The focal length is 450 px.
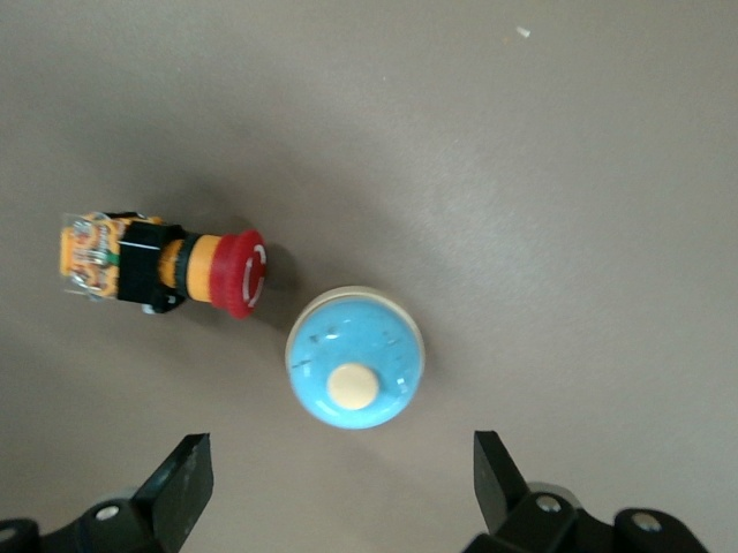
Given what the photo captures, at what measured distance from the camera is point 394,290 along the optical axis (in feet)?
0.709

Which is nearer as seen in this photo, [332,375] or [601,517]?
[332,375]

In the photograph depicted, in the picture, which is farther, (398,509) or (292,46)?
(398,509)

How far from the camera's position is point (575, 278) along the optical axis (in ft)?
0.708

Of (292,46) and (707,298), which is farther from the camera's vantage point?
(707,298)

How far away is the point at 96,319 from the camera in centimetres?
21.4

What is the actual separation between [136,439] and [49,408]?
45 mm

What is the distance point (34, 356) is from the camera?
21.7 centimetres

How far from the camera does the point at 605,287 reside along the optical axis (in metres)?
0.217

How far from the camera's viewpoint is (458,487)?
23.5cm

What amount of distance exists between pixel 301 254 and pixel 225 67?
0.292ft

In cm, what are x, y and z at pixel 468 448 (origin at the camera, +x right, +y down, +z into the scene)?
(5.1, 8.9, 23.1)

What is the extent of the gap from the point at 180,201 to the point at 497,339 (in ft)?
0.542

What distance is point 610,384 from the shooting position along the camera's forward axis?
8.91 inches

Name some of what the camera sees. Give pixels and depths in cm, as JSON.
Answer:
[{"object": "bell", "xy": [355, 372], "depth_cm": 18.2}]

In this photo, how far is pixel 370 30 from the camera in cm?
19.4

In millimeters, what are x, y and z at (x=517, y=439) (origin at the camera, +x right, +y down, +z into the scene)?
(76, 84, 231)

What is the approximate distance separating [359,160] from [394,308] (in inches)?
2.74
